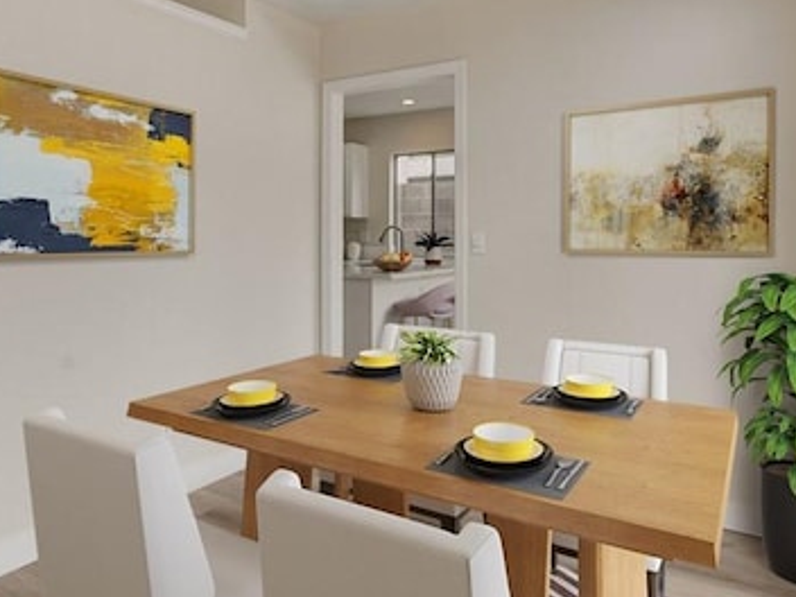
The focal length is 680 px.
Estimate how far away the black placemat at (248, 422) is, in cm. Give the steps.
Edge pixels: (194, 414), (314, 413)
Physical size ≈ 31.6 cm
Apparent size = √((314 − 194)² + (414 − 413)²) = 120 px
Distance from the camera = focal length × physical size / apparent size = 680 × 31.6 / 120 = 179.1 cm
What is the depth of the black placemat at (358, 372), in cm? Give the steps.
Edge pixels: (327, 370), (401, 374)
Physical size ≈ 24.4 cm
Apparent size = √((401 − 327)² + (374 − 370)²) = 74 px
Distance from the camera = focal length × physical size / apparent size = 680 × 24.4 / 74 = 224.2 cm
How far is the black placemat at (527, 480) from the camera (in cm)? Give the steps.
Edge pixels: (445, 452), (579, 479)
Physical size ≈ 26.8 cm
Apparent size = √((579 − 445)² + (479 − 452)²) = 137 px
Distance from the camera = focal length × physical size / apparent size = 680 × 26.8 / 137 = 133.0 cm
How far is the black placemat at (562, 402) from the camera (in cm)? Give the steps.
Edge pixels: (524, 398), (641, 406)
Physical size ≈ 32.1 cm
Apparent size = √((641 − 524)² + (406 − 398)²) = 117 px
Distance from the camera = focal length × physical size / apparent size = 680 × 32.1 / 117 = 186.6 cm
